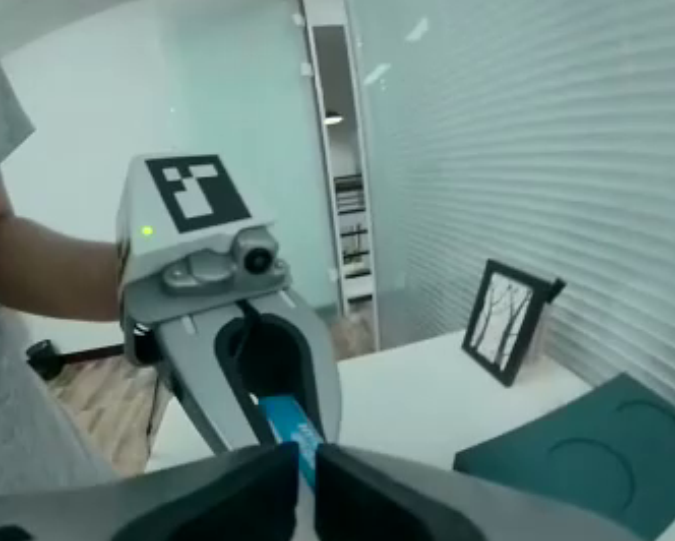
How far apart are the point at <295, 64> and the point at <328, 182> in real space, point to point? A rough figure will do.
81 centimeters.
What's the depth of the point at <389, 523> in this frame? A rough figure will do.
6 centimeters.
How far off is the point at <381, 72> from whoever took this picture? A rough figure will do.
87 centimeters.
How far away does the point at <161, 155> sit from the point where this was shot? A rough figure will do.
15 centimeters.
